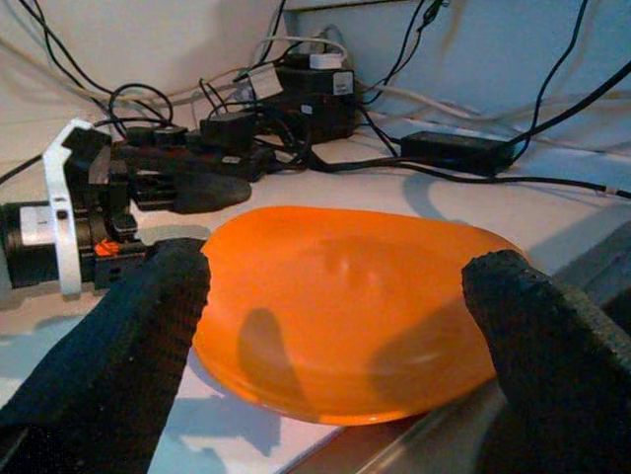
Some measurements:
depth to point column 595, row 274 (millimetres)	292
which nearer point column 386, row 382 vs point column 582, row 164	point column 386, row 382
distance camera to point column 14, row 252 (millimetres)	212
est. distance point column 595, row 274 to point column 582, row 164 (millimetres)	182
